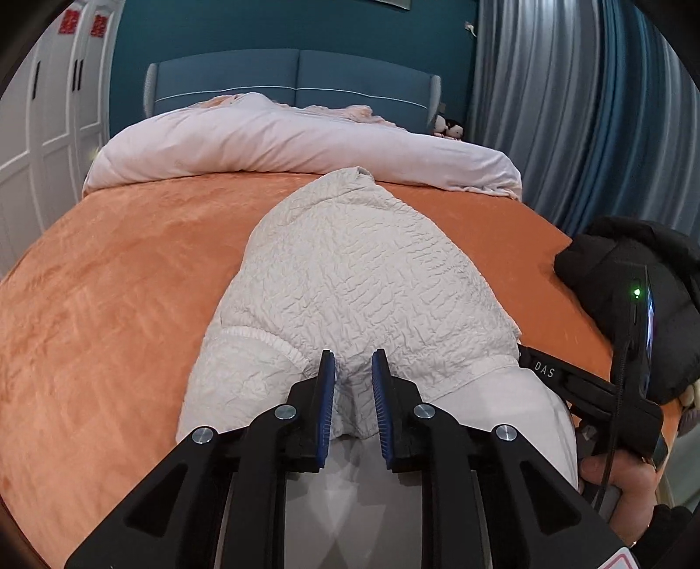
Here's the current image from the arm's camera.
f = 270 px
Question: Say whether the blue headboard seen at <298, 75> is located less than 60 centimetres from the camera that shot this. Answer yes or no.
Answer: no

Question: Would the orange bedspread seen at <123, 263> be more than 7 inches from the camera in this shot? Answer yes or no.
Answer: yes

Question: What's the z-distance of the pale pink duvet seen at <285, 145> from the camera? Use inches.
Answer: 25

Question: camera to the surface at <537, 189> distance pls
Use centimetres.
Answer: 116

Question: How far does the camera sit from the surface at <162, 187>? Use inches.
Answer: 23

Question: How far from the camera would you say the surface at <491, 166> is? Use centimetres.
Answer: 86

